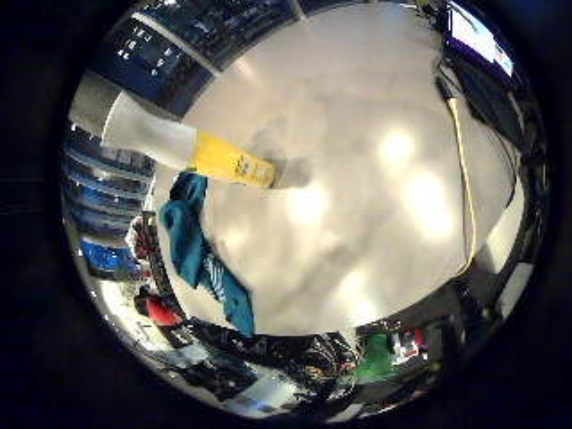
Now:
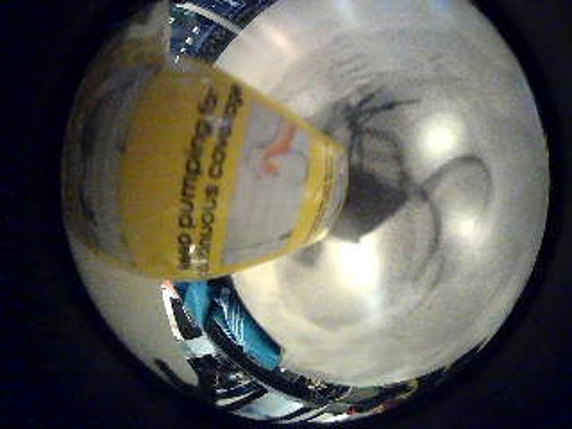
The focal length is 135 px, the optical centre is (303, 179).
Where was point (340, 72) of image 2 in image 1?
[261, 132]
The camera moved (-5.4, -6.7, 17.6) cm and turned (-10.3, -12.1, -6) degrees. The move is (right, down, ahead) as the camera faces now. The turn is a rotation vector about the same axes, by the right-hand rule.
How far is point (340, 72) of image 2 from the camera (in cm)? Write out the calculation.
Same point in image 1: (261, 132)
Lens distortion: too large to triangulate
Depth by eye ≈ 9.6 cm
